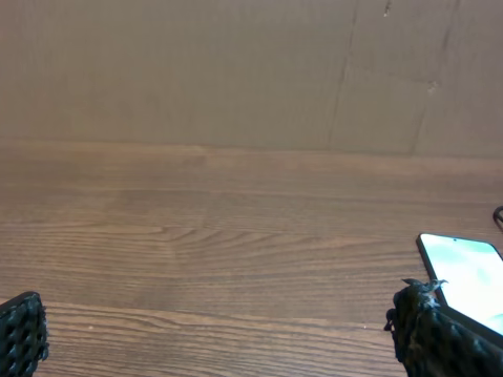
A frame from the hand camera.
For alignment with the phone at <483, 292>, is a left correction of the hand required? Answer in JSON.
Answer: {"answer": false}
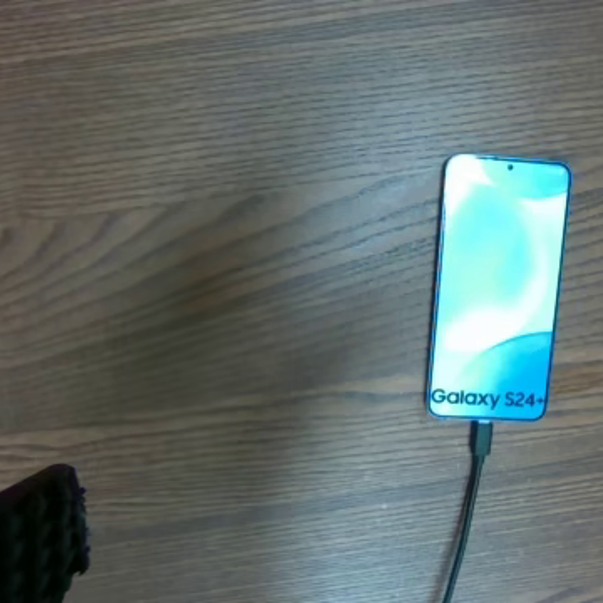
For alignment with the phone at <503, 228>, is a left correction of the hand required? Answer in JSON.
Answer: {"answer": false}
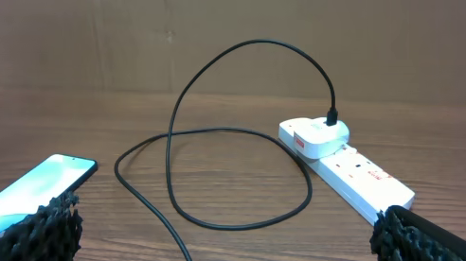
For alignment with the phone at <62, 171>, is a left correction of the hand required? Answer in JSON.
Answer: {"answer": true}
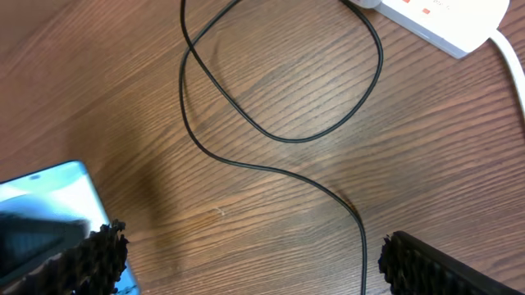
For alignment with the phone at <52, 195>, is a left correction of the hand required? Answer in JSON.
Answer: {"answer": true}
